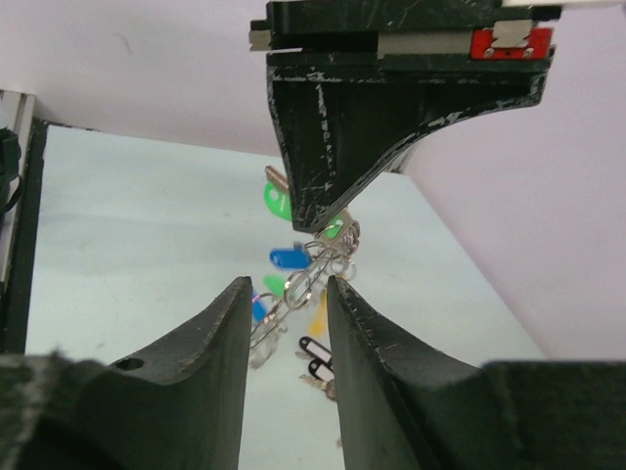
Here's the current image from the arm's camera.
Given 5.5 cm, is the spot at (412, 360) nearer the camera than that?
=> no
How far away from the viewer does the spot at (560, 170) sit? Roughly is fine. Reply in plain English.
=> Its depth is about 68 cm.
What is the distance between the camera and the spot at (101, 51)? Roughly is fine. Reply in plain English.
=> Looks like 62 cm.
Measure how far the spot at (6, 81) and the spot at (412, 360) are from each other. Roughly is fine. Reply in plain English.
=> Around 76 cm, point to point.
need distance the spot at (339, 146) to the spot at (492, 313)
Roughly is fine. Reply in plain English.
=> My estimate is 62 cm.
Answer this for the image: the spot at (492, 313) closer to the camera than the spot at (339, 146)?
=> no
